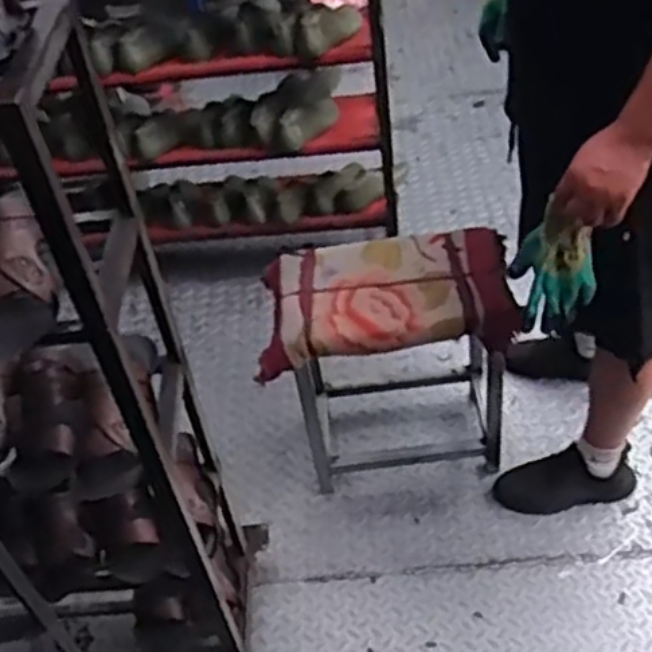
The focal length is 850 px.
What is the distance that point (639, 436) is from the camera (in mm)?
1897

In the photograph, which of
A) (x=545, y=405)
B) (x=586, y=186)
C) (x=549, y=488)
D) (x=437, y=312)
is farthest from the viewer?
(x=545, y=405)

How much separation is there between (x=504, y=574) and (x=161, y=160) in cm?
127.8

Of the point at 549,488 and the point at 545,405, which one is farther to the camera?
the point at 545,405

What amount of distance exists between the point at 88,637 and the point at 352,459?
66.8 centimetres

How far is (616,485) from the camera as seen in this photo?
1.77 m

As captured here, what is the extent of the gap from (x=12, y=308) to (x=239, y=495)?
0.97 metres

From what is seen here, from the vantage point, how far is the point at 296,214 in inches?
91.03

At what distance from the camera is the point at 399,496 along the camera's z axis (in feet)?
5.97

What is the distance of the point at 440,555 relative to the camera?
1.72 meters

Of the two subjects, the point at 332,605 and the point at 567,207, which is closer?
the point at 567,207

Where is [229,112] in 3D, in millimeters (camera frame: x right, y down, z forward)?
(-236, -515, 2166)

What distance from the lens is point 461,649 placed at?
154.3 centimetres

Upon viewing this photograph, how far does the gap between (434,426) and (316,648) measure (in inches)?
23.87

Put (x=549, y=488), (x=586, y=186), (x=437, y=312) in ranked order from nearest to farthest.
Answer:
(x=586, y=186) < (x=437, y=312) < (x=549, y=488)

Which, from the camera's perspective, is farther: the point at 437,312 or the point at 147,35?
the point at 147,35

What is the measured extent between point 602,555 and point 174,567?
887 mm

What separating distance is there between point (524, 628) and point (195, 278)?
1.31 m

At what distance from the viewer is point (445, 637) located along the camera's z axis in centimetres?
156.4

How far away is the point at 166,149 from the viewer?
2.19 m

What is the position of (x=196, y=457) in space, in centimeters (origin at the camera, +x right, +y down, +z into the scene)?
(-21.1, 22.0, 139.2)

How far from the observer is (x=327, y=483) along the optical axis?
1.84 meters

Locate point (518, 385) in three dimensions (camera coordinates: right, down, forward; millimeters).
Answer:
(456, 146, 2012)
